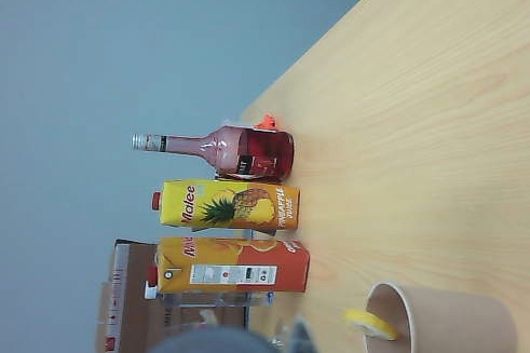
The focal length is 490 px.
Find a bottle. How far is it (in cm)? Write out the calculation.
Position in the image: (246, 153)
Endpoints: (133, 144), (292, 157)
Size in the image = √((292 - 133)² + (157 - 144)²) = 160 px
Real size ≈ 28.3 cm
Depth = focal length · real size / size in the image = 490 · 28.3 / 160 = 86.7 cm
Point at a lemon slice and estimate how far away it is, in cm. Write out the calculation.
Position in the image: (374, 326)
Endpoints: (346, 311), (395, 339)
Size in the image = √((395 - 346)² + (339 - 311)²) = 56 px
Real size ≈ 4.1 cm
Depth = focal length · real size / size in the image = 490 · 4.1 / 56 = 35.9 cm
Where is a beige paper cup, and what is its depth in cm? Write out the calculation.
Position in the image: (456, 334)
Endpoints: (366, 337), (516, 342)
Size in the image = √((516 - 366)² + (342 - 337)²) = 150 px
Real size ≈ 10.9 cm
Depth = focal length · real size / size in the image = 490 · 10.9 / 150 = 35.6 cm
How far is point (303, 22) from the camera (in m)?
2.017
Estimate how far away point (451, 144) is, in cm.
45.6
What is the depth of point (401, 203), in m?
0.534
